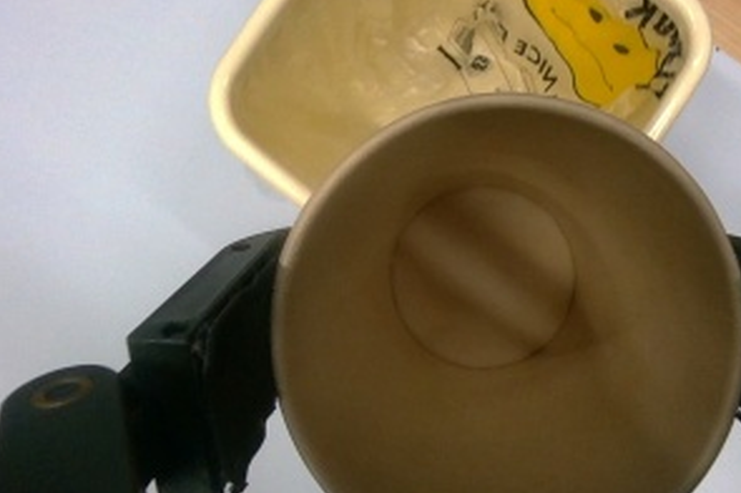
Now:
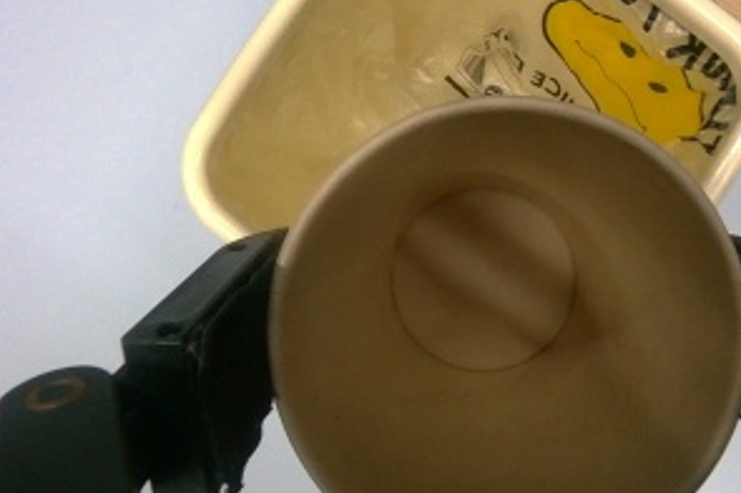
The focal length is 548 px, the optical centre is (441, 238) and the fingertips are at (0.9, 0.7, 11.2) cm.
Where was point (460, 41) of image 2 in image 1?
[451, 13]
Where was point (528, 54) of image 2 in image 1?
[511, 23]
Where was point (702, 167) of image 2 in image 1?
[651, 111]
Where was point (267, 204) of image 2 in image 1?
[279, 142]
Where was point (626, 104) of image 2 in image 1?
[596, 66]
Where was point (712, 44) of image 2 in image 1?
[661, 4]
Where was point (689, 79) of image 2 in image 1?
[645, 37]
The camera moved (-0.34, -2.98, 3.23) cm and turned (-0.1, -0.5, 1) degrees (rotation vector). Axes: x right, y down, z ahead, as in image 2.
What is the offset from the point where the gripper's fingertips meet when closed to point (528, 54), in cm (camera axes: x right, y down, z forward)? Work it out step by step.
Match in image 1: (511, 23)
Lens distortion: small
Corrected for the turn = (511, 23) rotated by (0.1, 0.5, -1) degrees = (512, 20)
Parallax in y = 20 - 54 = -34 px
Pixels from centre = 20 - 238 = -218 px
Depth = (focal length * move down - pixels from centre * move ahead) / parallax = (548 * (-2.98) - (-218) * 3.23) / (-34) = (-1633.04 - (-704.14)) / (-34) = -928.9 / (-34) = 27.3 cm
Right of the camera = (x - centre x) * depth / focal length = (528 - 441) * 27.3 / 548 = 4.3 cm
Down from the camera = (y - centre y) * depth / focal length = (54 - 238) * 27.3 / 548 = -9.2 cm
Offset = (right, down, depth) - fingertips = (4.3, -9.2, 27.3) - (0.9, 0.7, 11.2) = (3.4, -9.9, 16.1) cm
Between the fingers? no
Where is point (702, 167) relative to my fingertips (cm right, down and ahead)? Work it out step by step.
Match in image 1: (651, 111)
Lens distortion: small
Corrected for the turn = (651, 111) rotated by (0.1, 0.5, -1) degrees = (654, 106)
Parallax in y = 106 - 167 = -61 px
Pixels from centre = 106 - 238 = -132 px
Depth = (focal length * move down - pixels from centre * move ahead) / parallax = (548 * (-2.98) - (-132) * 3.23) / (-61) = (-1633.04 - (-426.36)) / (-61) = -1206.68 / (-61) = 19.8 cm
Right of the camera = (x - centre x) * depth / focal length = (702 - 441) * 19.8 / 548 = 9.4 cm
Down from the camera = (y - centre y) * depth / focal length = (167 - 238) * 19.8 / 548 = -2.6 cm
Offset = (right, down, depth) - fingertips = (9.4, -2.6, 19.8) - (0.9, 0.7, 11.2) = (8.5, -3.3, 8.6) cm
Between the fingers? no
